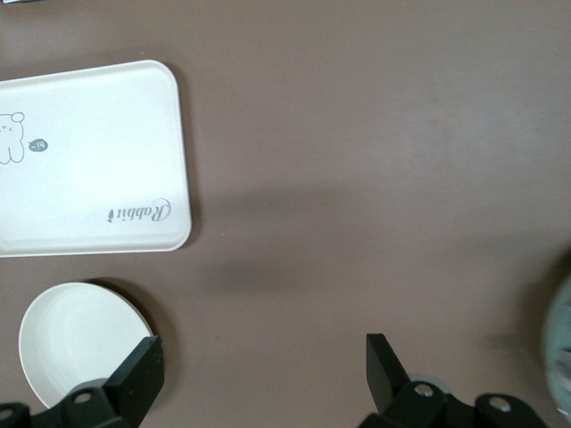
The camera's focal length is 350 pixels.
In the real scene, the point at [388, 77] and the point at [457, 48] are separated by 2.8 inches, point to point.
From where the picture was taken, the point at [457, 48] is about 13.4 inches away.
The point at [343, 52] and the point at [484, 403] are 13.7 inches apart.
